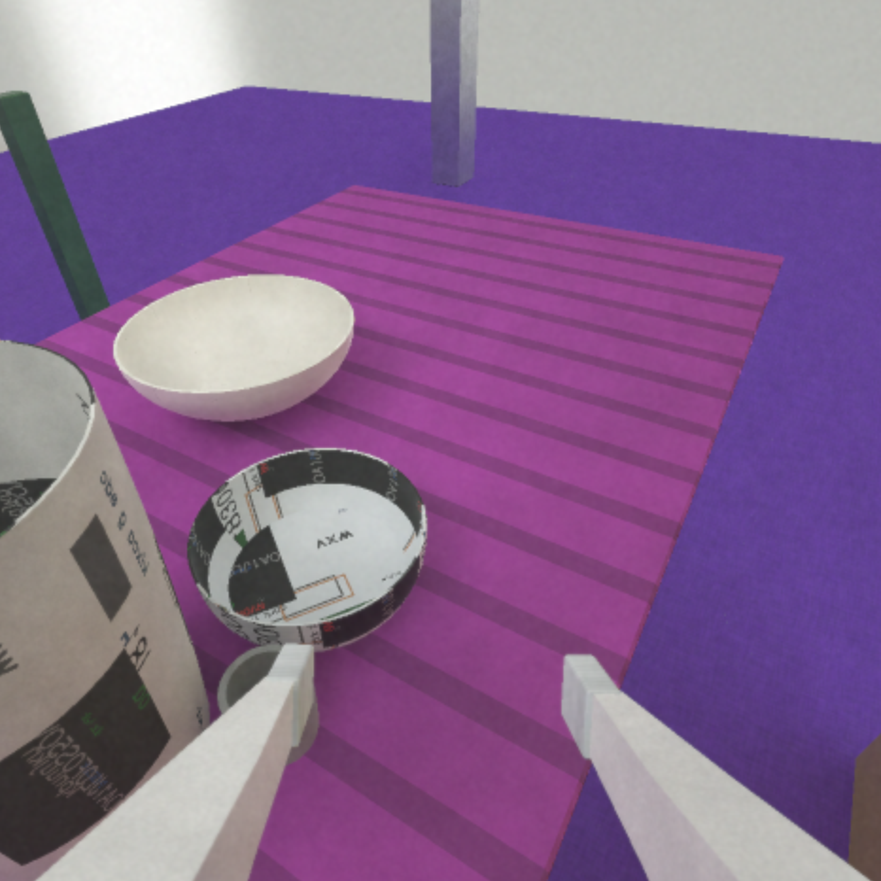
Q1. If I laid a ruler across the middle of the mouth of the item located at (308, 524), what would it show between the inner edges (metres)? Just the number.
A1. 0.118

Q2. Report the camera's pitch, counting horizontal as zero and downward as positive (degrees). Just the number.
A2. 39

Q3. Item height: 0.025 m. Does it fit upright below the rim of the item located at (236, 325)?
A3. yes

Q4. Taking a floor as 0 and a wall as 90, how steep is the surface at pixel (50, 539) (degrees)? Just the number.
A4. 90

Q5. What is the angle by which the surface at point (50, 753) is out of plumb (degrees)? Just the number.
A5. 2

